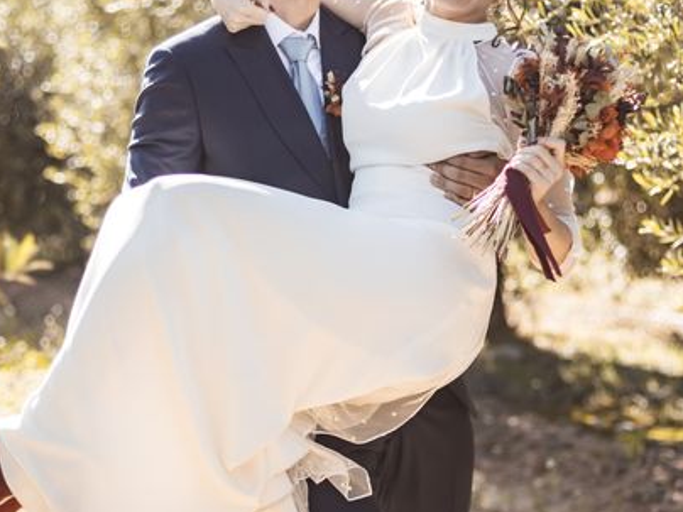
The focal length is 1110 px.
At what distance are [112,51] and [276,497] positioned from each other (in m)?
8.19

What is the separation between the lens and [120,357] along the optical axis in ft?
9.11

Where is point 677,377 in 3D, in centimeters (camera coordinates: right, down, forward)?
(274, 99, 910)

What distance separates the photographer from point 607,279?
9.10 m

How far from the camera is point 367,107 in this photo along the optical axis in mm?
3419

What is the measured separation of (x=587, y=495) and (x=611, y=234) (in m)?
2.24

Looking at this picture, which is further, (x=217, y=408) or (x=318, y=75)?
(x=318, y=75)

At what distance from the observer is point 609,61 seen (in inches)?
121

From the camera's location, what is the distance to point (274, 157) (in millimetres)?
3466

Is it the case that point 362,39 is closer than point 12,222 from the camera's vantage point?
Yes

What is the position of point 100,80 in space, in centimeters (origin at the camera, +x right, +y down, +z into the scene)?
(-236, -172, 1078)

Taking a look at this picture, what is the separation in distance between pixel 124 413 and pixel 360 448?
93cm

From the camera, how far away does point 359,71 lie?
3.56 meters

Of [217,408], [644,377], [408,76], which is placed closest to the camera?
[217,408]

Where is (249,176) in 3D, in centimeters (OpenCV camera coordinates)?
(-29, -25, 348)

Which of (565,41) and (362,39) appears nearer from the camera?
(565,41)

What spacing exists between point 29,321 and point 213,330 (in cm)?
1026

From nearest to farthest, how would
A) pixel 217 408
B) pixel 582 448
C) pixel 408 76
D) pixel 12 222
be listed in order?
pixel 217 408
pixel 408 76
pixel 582 448
pixel 12 222

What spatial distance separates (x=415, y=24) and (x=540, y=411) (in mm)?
5587

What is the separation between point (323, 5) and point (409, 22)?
0.34 m

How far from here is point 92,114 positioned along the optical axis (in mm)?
10957

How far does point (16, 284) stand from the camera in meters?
14.9

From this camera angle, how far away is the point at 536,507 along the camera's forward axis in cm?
650
